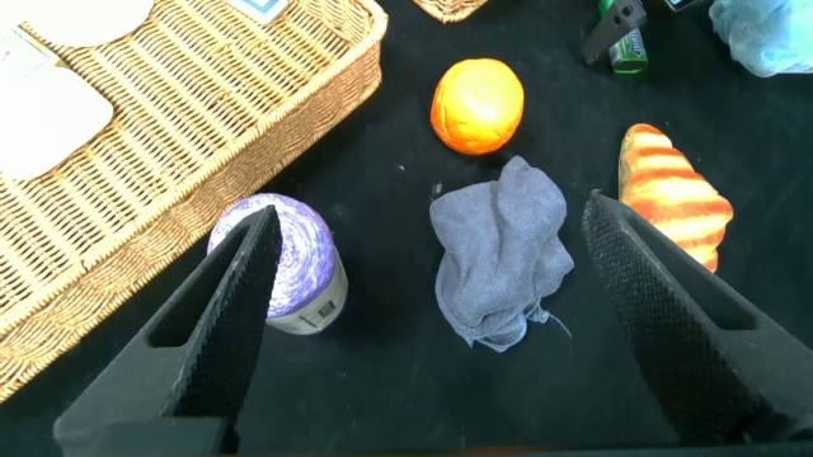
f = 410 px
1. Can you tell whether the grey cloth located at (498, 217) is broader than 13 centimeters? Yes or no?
No.
